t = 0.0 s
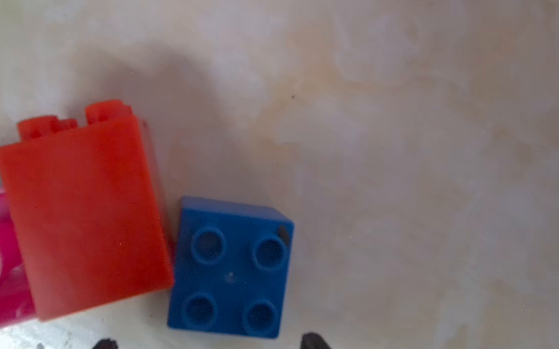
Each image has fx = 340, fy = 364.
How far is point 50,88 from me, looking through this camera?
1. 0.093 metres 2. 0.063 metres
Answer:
1.
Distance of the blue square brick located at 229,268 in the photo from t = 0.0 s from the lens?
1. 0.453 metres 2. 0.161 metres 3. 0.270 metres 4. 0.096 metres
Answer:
4.
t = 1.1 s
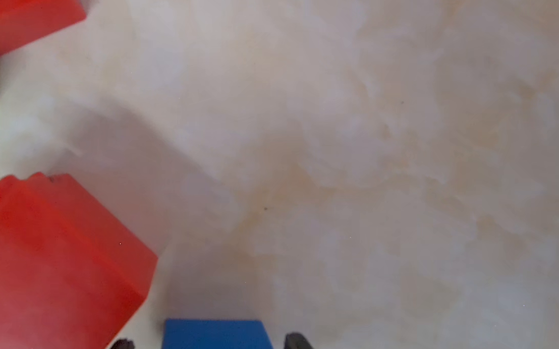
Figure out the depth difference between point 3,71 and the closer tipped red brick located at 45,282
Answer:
0.020 metres.
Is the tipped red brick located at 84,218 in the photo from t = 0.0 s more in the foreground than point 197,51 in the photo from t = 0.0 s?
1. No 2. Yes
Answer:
2.
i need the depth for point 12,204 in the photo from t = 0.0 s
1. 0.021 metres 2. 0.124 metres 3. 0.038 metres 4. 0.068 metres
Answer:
4.
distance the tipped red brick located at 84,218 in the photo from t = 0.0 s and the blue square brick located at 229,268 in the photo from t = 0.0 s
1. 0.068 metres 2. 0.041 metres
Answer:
2.
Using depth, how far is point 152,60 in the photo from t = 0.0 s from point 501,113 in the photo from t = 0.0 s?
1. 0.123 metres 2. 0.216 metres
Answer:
1.
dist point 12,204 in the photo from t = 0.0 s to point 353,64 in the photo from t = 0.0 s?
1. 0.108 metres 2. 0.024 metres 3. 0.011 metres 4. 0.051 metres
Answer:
1.
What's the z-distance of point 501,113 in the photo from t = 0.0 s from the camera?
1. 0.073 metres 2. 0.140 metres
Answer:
2.
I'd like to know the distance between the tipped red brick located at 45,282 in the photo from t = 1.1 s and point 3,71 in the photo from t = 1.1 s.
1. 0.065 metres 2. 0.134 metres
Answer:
1.
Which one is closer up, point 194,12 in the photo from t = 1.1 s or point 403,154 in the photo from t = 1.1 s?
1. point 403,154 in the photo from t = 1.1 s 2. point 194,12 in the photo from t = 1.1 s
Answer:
2.
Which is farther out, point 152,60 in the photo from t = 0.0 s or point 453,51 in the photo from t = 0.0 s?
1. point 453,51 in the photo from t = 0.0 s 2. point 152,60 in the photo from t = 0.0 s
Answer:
1.
